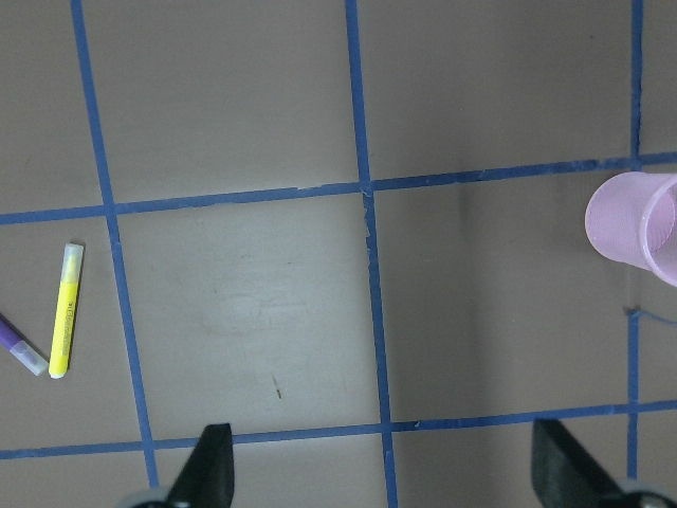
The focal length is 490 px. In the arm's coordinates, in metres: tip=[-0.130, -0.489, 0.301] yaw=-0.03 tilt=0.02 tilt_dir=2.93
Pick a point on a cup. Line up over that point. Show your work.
Cup: pixel (635, 227)
Spot straight below the gripper: (362, 281)
Offset right in the picture: about 0.198 m
Offset up in the picture: about 0.052 m
Picture right, in the arm's axes = (cos(yaw), sin(yaw)) = (cos(-0.03), sin(-0.03)) = (1.000, -0.030)
Picture up, in the arm's axes = (-sin(yaw), cos(yaw)) = (0.030, 1.000)
Move = offset right * picture right + offset up * picture up = 0.198 * (1.000, -0.030) + 0.052 * (0.030, 1.000) = (0.200, 0.046) m
New position = tip + move = (-0.130, -0.489) + (0.200, 0.046) = (0.070, -0.443) m
Length of the move = sqrt(0.200^2 + 0.046^2) = 0.205 m
Lined up already (within 0.02 m)? 0.205 >= 0.02, so no
